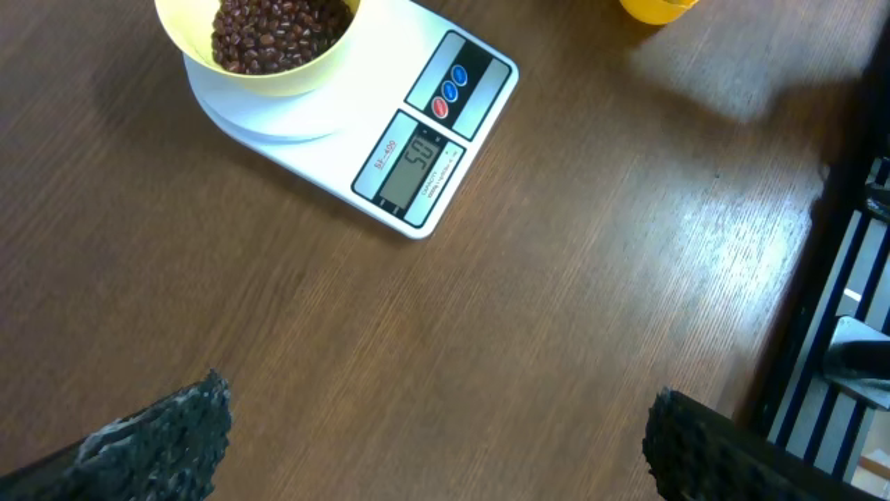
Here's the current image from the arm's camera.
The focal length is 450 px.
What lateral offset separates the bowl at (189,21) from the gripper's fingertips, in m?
Just about 0.155 m to the left.
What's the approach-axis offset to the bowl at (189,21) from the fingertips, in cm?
About 23.3 cm, forward only.
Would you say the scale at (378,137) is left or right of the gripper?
It's left for the scale at (378,137).
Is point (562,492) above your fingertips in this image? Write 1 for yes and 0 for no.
0.
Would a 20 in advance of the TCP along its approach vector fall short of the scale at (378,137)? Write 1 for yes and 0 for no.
0
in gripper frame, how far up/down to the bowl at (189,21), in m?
It's 0.078 m up in the gripper's frame.
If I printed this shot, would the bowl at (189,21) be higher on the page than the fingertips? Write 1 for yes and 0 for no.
1.
